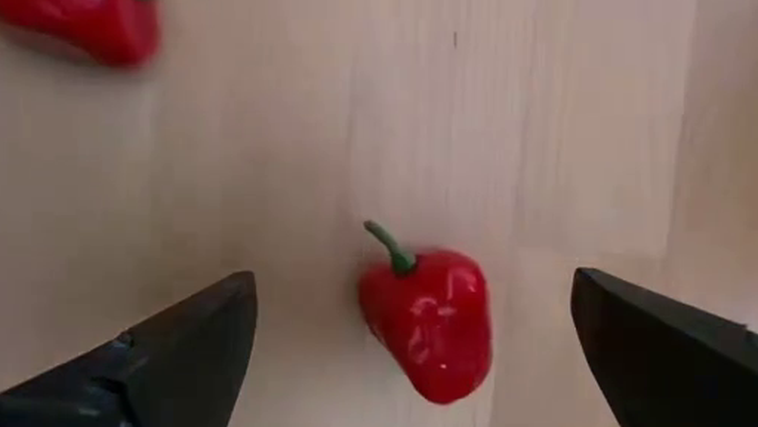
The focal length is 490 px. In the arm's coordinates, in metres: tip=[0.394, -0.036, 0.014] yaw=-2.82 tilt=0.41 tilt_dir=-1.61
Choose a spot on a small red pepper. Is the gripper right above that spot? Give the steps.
Small red pepper: at (430, 318)
Spot straight below the gripper: (405, 297)
Gap right in the image ≈ 0.003 m
Gap up in the image ≈ -0.003 m
Image right, in the arm's axes = (cos(yaw), sin(yaw)) = (cos(-2.82), sin(-2.82)) = (-0.949, -0.316)
Image up, in the arm's axes = (-sin(yaw), cos(yaw)) = (0.316, -0.949)
Move = gap right * image right + gap up * image up = 0.003 * (-0.949, -0.316) + (-0.003) * (0.316, -0.949) = (-0.004, 0.002) m
Target = tip + move = (0.394, -0.036) + (-0.004, 0.002) = (0.390, -0.034) m
Distance to move = sqrt((-0.004)^2 + 0.002^2) = 0.004 m
Lined up (within 0.02 m)? 0.004 < 0.02, so yes
